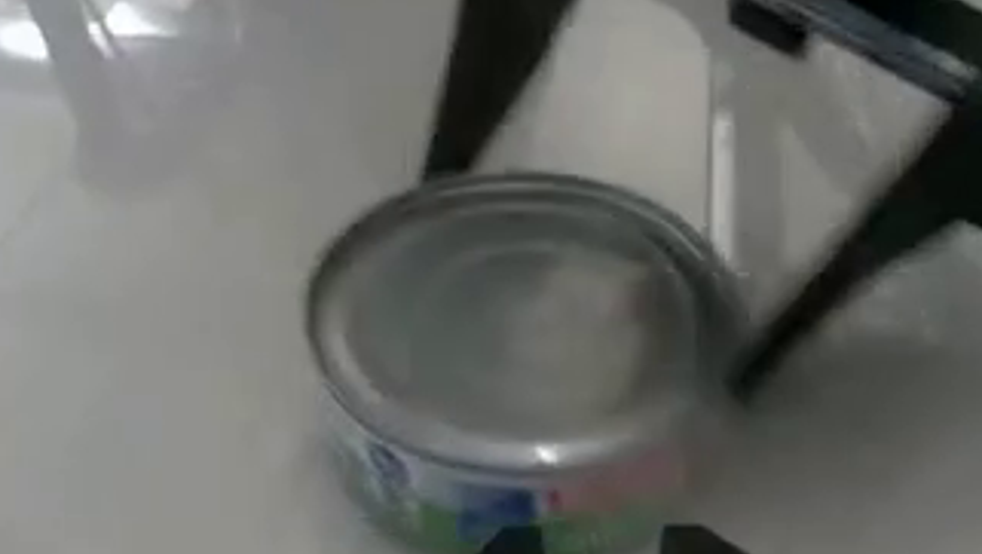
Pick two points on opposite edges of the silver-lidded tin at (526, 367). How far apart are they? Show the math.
True size ~ 7.6 cm
Edges: (319, 367), (723, 367)
Size in the image = 723 - 319 = 404 px
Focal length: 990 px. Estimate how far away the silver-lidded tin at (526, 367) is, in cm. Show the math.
Depth = focal length * true size / size in the image = 990 * 7.6 / 404 = 18.6 cm
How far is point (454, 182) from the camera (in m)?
0.216
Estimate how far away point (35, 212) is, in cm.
26.1
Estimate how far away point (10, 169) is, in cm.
27.5
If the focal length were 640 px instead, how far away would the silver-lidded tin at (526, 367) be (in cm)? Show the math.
Depth = focal length * true size / size in the image = 640 * 7.6 / 404 = 12.0 cm
